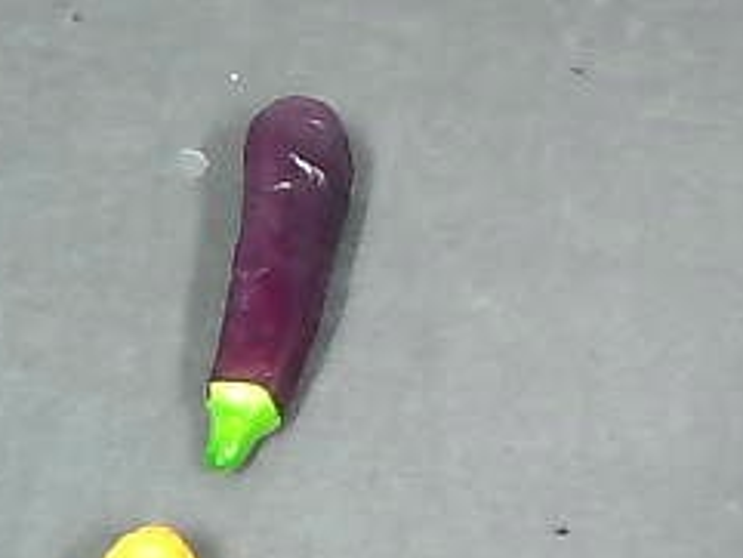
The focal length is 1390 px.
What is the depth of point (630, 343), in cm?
55.8
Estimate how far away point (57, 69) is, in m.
0.592
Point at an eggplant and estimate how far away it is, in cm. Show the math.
Pixel: (294, 149)
Endpoints: (233, 279), (324, 293)
Apparent span = sqrt((324 - 233)**2 + (293 - 279)**2) = 92 px
Actual span ~ 3.4 cm
Depth = focal length * actual span / apparent span = 1390 * 3.4 / 92 = 51.4 cm
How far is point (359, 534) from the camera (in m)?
0.497
